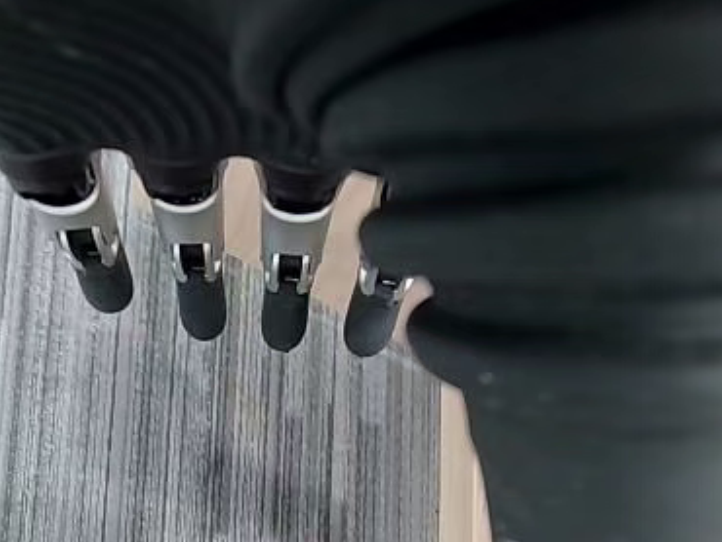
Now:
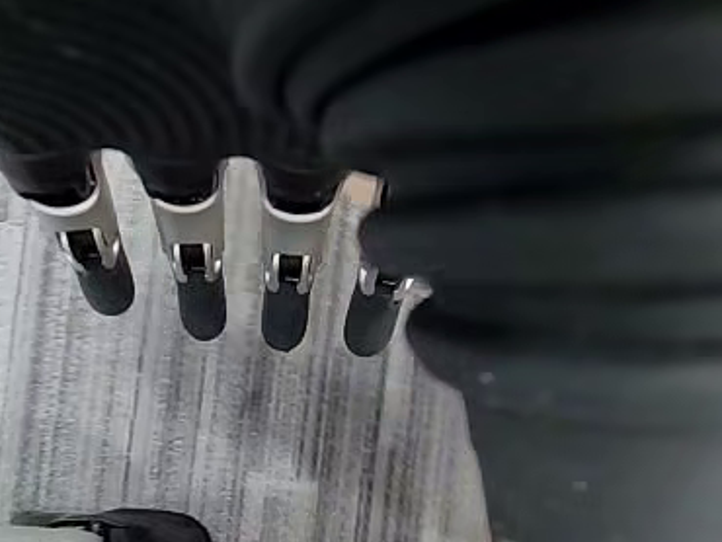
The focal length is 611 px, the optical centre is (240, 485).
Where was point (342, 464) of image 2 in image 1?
[300, 521]
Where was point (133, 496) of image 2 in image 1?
out of view
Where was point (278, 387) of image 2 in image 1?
[237, 454]
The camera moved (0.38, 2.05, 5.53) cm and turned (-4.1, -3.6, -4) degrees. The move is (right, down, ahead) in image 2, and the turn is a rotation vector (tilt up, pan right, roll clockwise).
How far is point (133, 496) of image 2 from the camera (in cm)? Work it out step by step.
Same point in image 1: out of view, so can't triangulate
Depth by eye: about 58.0 cm
